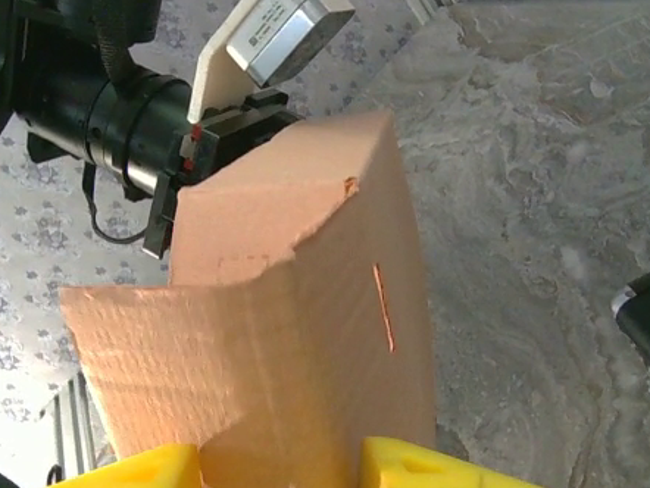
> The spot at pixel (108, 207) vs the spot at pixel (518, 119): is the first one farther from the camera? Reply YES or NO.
YES
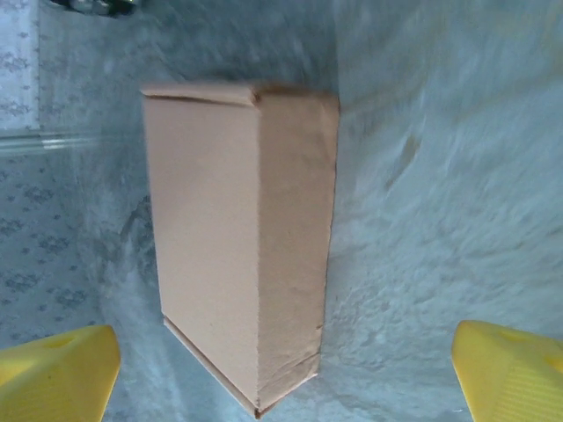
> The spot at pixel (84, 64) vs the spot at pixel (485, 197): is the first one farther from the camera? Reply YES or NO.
YES
